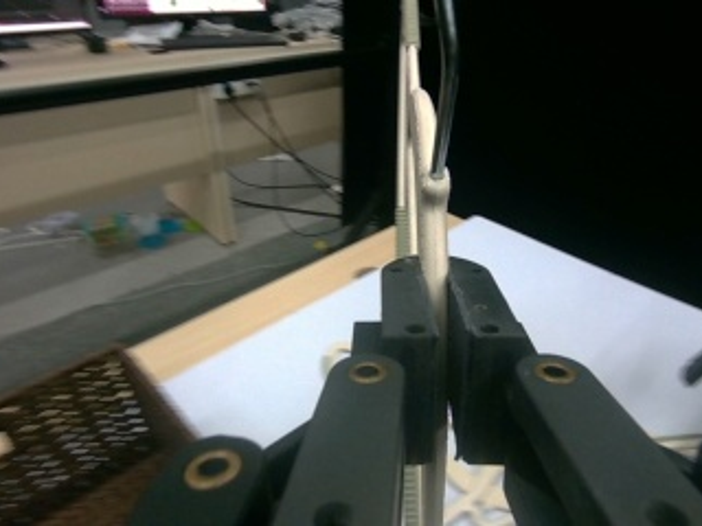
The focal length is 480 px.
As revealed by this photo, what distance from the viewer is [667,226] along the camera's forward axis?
996 mm

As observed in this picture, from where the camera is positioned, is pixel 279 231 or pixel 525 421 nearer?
pixel 525 421

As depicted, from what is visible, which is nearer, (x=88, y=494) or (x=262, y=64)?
(x=88, y=494)

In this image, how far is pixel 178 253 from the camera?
77.16 inches

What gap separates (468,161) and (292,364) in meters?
1.061

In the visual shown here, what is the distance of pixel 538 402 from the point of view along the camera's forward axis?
6.2 cm

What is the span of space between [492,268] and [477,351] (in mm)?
633

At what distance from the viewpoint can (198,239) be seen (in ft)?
6.700

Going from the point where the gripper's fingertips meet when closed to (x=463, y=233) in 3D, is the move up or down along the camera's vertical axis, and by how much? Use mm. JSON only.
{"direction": "up", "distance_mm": 55}

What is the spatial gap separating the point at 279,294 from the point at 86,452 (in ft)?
1.009

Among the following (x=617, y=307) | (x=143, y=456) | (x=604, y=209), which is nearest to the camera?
(x=143, y=456)

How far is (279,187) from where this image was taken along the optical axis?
240.7 centimetres

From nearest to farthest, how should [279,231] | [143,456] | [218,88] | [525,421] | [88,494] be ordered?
[525,421] → [88,494] → [143,456] → [218,88] → [279,231]

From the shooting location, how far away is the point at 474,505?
1.287ft

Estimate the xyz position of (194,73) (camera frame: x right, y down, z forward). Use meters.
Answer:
(-0.361, -0.441, 1.130)

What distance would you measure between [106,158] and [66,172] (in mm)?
117

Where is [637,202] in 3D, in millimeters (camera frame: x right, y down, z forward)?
(657, -139, 1033)

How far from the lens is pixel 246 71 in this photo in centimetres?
120.9

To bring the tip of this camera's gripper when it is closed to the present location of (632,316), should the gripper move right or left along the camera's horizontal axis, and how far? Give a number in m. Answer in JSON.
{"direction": "right", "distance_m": 0.346}

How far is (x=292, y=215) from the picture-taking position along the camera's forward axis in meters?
2.202

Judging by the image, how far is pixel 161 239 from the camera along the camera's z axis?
2028 mm

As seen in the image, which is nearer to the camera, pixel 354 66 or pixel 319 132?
pixel 354 66

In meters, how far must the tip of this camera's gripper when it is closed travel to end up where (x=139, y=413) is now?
0.410

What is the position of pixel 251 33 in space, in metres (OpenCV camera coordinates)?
(-0.358, -0.831, 1.744)

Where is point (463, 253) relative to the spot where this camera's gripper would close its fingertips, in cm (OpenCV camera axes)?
(15.4, -2.2, 60.9)

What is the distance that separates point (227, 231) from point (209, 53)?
2.338ft

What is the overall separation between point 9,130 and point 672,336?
5.413ft
